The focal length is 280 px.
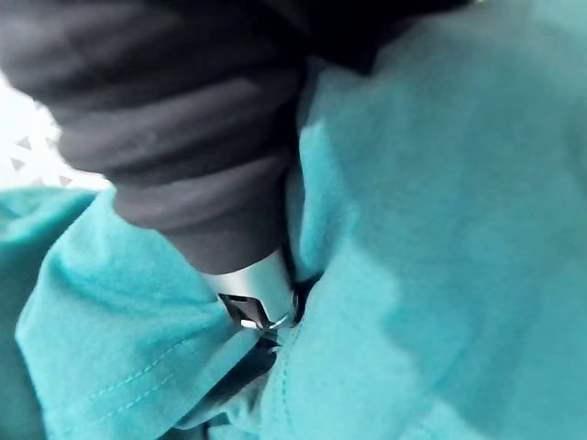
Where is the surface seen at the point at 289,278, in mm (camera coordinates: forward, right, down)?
(74, 1, 13)

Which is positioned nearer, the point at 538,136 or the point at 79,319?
the point at 538,136

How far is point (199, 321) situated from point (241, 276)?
28 millimetres

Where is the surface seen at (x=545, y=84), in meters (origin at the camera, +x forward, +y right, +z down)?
(0.046, 0.043, -0.024)

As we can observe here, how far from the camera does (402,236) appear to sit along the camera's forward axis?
5.5 centimetres

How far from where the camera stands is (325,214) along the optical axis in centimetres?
5.9

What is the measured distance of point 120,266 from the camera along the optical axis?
0.078 meters

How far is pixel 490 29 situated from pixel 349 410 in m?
0.085

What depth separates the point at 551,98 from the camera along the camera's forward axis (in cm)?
4.6

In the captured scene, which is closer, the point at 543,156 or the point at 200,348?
the point at 543,156

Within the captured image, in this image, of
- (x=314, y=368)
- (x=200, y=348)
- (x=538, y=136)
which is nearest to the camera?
(x=538, y=136)

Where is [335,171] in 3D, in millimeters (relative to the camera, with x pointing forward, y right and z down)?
(54, 10, -11)

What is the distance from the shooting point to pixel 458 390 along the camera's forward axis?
0.057m

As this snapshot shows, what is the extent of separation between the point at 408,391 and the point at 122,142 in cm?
7.7

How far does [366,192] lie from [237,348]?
6.4 cm

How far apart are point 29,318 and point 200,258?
0.058 m

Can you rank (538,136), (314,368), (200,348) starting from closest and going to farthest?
(538,136) → (314,368) → (200,348)

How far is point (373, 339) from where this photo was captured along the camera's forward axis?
0.060m

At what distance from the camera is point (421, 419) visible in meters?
0.063

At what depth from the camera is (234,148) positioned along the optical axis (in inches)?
2.10

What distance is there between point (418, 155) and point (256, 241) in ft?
0.124

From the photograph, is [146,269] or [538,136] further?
[146,269]

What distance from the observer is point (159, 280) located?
0.081 m
